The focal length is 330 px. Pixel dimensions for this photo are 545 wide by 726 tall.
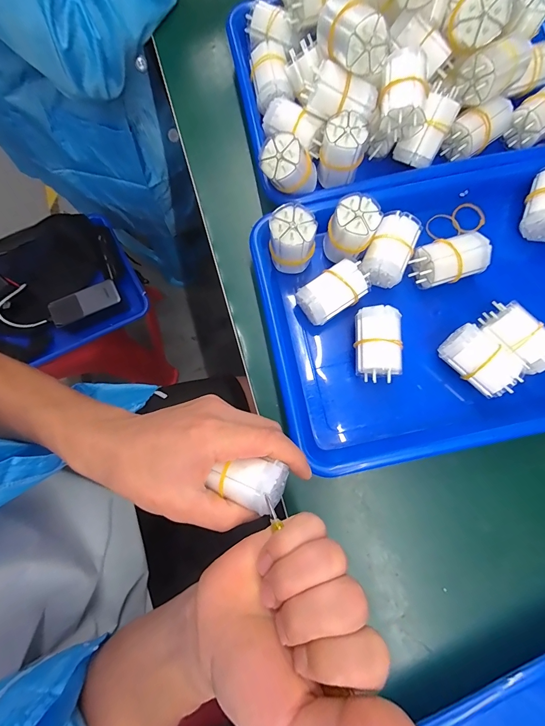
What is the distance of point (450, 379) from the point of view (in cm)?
31.9

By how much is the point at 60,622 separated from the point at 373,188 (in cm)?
51.3

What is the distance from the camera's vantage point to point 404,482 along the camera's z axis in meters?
0.303

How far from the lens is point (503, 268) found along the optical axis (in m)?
0.343

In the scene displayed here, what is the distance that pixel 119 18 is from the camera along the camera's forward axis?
1.170ft

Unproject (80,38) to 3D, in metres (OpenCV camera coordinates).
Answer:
(-0.208, -0.352, 0.361)

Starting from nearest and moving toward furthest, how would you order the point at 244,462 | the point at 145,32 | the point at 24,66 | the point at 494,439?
1. the point at 244,462
2. the point at 494,439
3. the point at 145,32
4. the point at 24,66

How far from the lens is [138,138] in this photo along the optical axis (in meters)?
0.569

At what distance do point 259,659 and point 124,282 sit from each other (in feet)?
2.203

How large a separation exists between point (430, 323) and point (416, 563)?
0.718 feet

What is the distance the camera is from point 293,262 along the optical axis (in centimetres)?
30.4

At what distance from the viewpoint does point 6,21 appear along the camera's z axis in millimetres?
341

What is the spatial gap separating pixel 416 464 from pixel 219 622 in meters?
0.210

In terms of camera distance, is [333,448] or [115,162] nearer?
[333,448]

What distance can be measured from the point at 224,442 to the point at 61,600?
270mm

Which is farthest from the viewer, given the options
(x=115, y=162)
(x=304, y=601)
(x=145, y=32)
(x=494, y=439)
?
(x=115, y=162)

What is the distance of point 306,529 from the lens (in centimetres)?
18.9

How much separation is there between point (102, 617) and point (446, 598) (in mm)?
346

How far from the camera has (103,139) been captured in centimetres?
56.0

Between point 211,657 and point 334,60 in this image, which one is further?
point 334,60

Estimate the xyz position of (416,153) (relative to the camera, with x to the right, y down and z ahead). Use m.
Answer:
(0.138, -0.201, 0.319)

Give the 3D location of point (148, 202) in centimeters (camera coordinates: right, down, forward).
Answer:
(-26.0, -33.6, 69.7)
